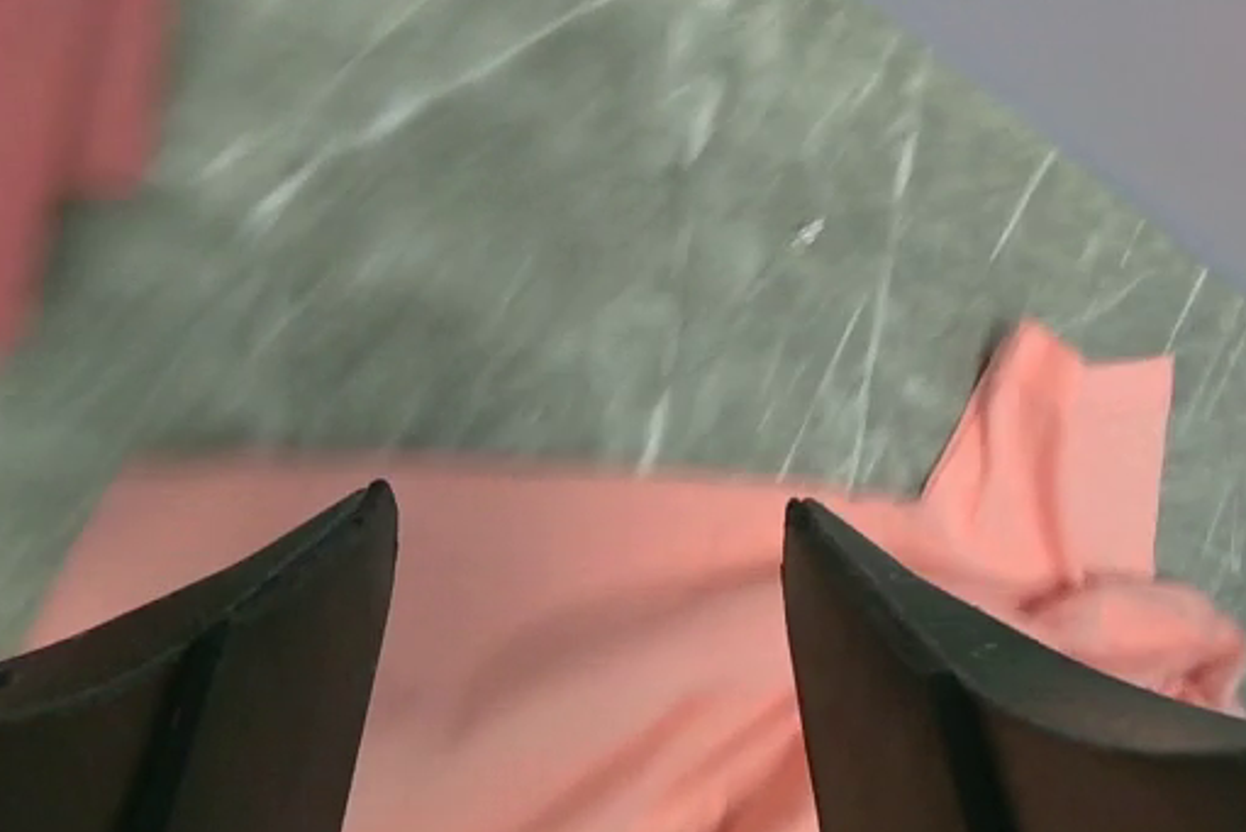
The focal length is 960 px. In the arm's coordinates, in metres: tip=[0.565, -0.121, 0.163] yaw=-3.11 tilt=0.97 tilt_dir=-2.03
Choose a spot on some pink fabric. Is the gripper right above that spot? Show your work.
Pink fabric: pixel (583, 803)
Where the gripper would land: (319, 433)
Error right in the picture ≈ 0.091 m
Error up in the picture ≈ -0.134 m
Picture right, in the arm's axes = (cos(yaw), sin(yaw)) = (cos(-3.11), sin(-3.11)) = (-1.000, -0.032)
Picture up, in the arm's axes = (-sin(yaw), cos(yaw)) = (0.032, -1.000)
Move = error right × picture right + error up × picture up = 0.091 × (-1.000, -0.032) + (-0.134) × (0.032, -1.000) = (-0.095, 0.131) m
Goal = tip + move = (0.565, -0.121) + (-0.095, 0.131) = (0.470, 0.010) m
Length of the move = √((-0.095)² + 0.131²) = 0.162 m
Lined up (within 0.02 m)? 0.162 ≥ 0.02, so no
